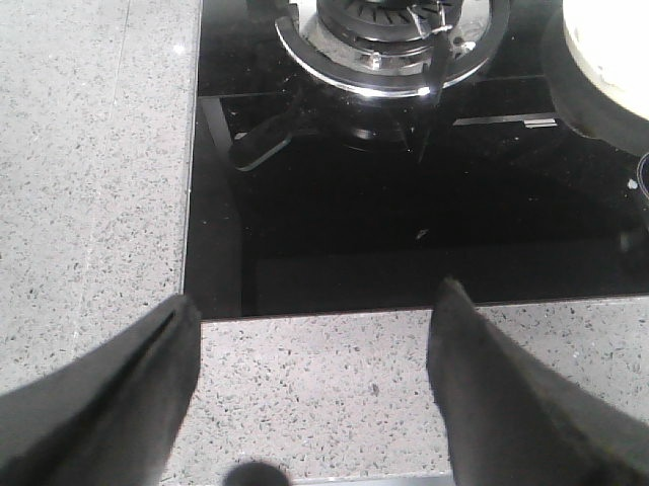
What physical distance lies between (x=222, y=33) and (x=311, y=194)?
0.16 meters

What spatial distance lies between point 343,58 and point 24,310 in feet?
0.87

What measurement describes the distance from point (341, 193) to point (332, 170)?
0.02 meters

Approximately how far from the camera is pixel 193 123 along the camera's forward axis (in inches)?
13.94

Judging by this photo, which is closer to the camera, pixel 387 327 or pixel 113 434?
pixel 113 434

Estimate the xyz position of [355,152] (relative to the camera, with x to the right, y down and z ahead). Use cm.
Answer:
(2.0, -4.7, 33.8)

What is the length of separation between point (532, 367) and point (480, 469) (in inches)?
0.91

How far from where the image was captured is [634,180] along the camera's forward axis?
32.2 cm

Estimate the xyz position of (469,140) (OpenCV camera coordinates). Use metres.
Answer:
(0.098, -0.055, 0.340)

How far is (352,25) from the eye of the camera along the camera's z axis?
0.35 m

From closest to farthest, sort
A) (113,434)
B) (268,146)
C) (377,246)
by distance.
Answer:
1. (113,434)
2. (377,246)
3. (268,146)

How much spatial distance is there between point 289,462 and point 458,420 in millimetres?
180

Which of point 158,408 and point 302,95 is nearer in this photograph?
point 158,408

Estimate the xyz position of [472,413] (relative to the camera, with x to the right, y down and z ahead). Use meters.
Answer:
(0.028, 0.037, 0.097)

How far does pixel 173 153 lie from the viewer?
1.128 ft

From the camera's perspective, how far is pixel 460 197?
0.32 metres

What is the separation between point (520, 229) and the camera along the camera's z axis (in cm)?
30.9

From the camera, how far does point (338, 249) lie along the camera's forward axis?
1.005 ft

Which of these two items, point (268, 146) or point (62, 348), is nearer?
point (62, 348)

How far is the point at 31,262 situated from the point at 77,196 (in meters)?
0.05

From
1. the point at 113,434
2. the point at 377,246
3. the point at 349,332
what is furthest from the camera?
the point at 377,246

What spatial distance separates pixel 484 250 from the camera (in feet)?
1.00

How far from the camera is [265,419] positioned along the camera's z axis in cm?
26.5
